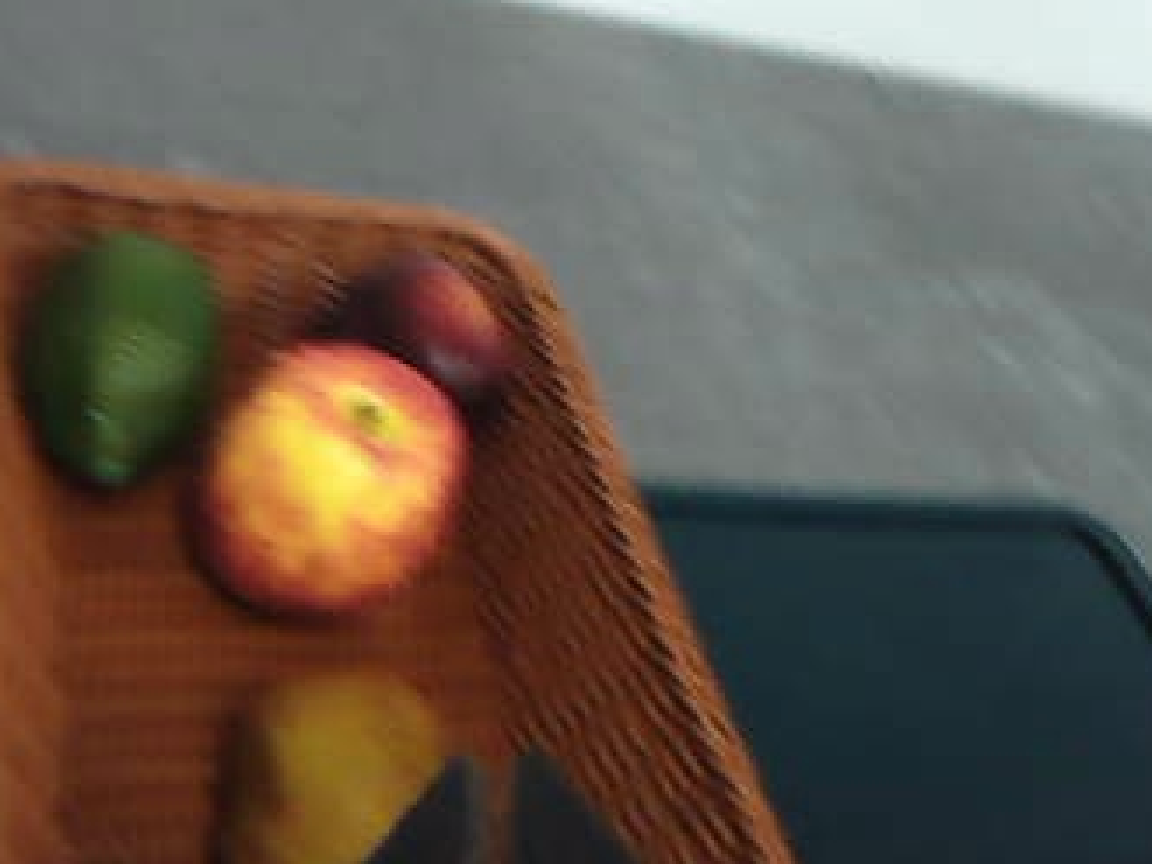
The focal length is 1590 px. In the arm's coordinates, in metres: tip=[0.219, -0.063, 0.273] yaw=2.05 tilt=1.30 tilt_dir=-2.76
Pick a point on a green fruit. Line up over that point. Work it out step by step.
Green fruit: at (117, 351)
Where the gripper would land: below the image
Offset right in the image ≈ -0.054 m
Offset up in the image ≈ 0.279 m
Image right, in the arm's axes = (cos(yaw), sin(yaw)) = (cos(2.05), sin(2.05)) = (-0.461, 0.887)
Image up, in the arm's axes = (-sin(yaw), cos(yaw)) = (-0.887, -0.461)
Move = offset right × image right + offset up × image up = -0.054 × (-0.461, 0.887) + 0.279 × (-0.887, -0.461) = (-0.223, -0.177) m
Target = tip + move = (0.219, -0.063) + (-0.223, -0.177) = (-0.004, -0.240) m
Length of the move = √((-0.223)² + (-0.177)²) = 0.285 m
Already lined up (within 0.02 m)? 0.285 ≥ 0.02, so no
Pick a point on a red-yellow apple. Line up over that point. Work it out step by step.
Red-yellow apple: at (337, 463)
Where the gripper would land: below the image
Offset right in the image ≈ 0.008 m
Offset up in the image ≈ 0.241 m
Image right, in the arm's axes = (cos(yaw), sin(yaw)) = (cos(2.05), sin(2.05)) = (-0.461, 0.887)
Image up, in the arm's axes = (-sin(yaw), cos(yaw)) = (-0.887, -0.461)
Move = offset right × image right + offset up × image up = 0.008 × (-0.461, 0.887) + 0.241 × (-0.887, -0.461) = (-0.217, -0.104) m
Target = tip + move = (0.219, -0.063) + (-0.217, -0.104) = (0.002, -0.167) m
Length of the move = √((-0.217)² + (-0.104)²) = 0.241 m
Already lined up (within 0.02 m)? 0.241 ≥ 0.02, so no
